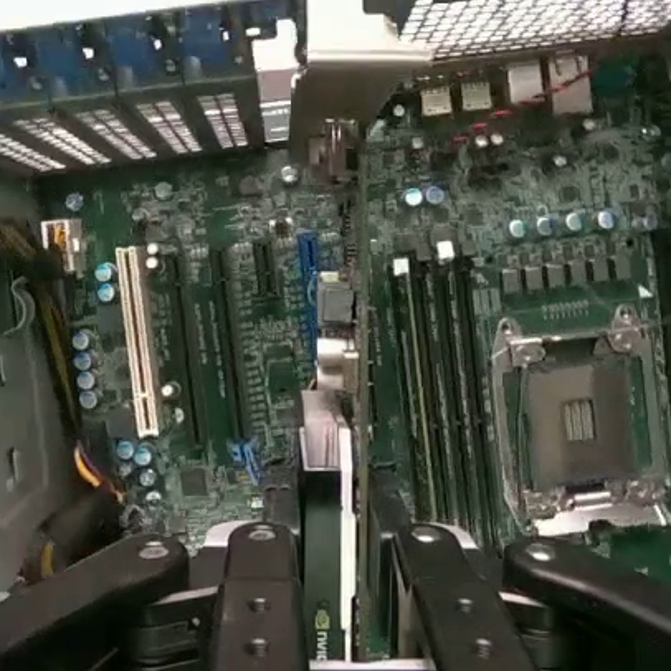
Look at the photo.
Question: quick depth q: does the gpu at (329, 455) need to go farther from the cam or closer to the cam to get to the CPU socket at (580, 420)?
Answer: farther

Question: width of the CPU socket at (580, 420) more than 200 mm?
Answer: no

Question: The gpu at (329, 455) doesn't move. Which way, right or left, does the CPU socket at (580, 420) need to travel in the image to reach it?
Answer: left

